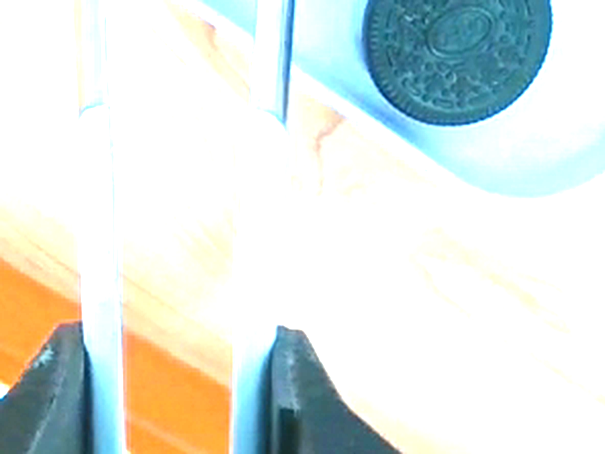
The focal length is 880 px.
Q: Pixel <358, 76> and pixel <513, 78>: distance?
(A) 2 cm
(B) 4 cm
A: B
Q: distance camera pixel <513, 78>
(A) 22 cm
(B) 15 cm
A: A
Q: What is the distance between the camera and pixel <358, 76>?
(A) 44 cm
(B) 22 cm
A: B
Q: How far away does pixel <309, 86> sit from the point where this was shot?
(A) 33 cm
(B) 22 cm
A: B
